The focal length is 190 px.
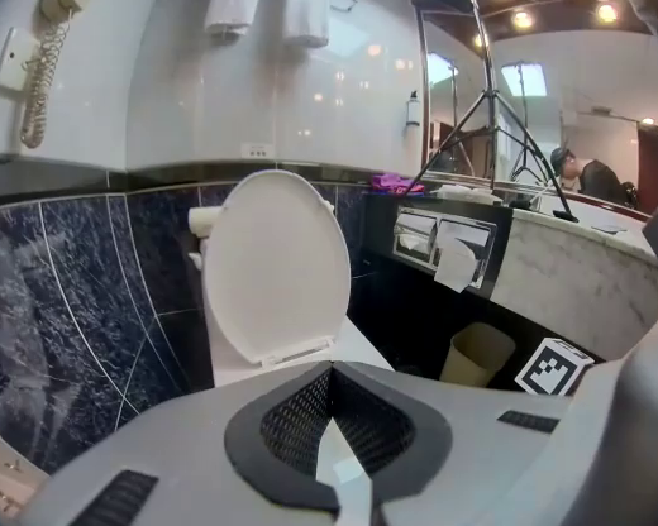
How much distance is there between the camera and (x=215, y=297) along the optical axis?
372 millimetres

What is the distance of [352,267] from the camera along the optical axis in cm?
84.0

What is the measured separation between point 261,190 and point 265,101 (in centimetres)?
34.8

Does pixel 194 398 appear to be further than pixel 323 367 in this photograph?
No

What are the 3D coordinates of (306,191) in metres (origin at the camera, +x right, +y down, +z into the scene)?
(-0.054, -0.174, 0.446)

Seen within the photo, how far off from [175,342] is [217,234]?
53.9cm

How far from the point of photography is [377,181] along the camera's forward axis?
0.712m

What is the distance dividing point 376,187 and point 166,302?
34.48 inches

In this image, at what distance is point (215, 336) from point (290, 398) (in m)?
0.518

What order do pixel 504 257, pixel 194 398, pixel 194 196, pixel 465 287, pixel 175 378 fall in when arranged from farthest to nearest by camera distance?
pixel 175 378 > pixel 194 196 > pixel 465 287 > pixel 504 257 > pixel 194 398

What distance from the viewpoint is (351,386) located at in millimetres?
85

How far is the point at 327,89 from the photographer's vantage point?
1.763ft

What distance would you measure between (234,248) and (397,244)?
50.8cm

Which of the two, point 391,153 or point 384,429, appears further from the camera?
point 391,153

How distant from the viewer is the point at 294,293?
463mm

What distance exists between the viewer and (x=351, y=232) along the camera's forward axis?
77.8 cm

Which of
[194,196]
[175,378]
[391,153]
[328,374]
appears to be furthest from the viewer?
[391,153]

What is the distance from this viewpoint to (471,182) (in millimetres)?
771

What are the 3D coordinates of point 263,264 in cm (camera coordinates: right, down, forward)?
(-14.9, 0.4, 42.5)

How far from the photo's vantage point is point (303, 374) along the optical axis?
0.090 m

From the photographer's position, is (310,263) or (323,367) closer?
(323,367)

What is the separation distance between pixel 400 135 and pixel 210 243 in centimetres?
85.6

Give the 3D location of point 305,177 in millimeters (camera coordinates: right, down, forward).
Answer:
(-80, -292, 619)
